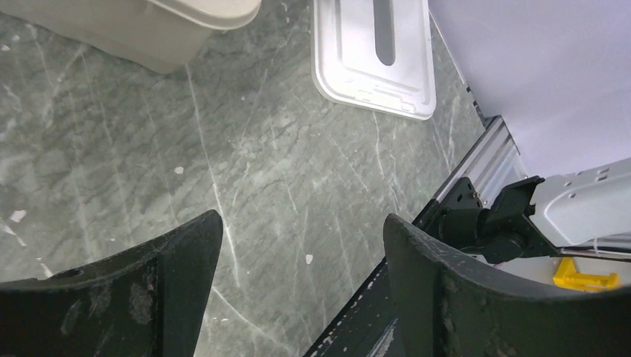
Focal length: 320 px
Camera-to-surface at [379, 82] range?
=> 420mm
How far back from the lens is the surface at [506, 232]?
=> 362mm
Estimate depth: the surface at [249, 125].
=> 328mm
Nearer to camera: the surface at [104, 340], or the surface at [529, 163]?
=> the surface at [104, 340]
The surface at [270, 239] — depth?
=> 325mm
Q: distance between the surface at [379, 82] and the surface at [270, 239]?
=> 247mm
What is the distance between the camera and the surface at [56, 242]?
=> 233mm
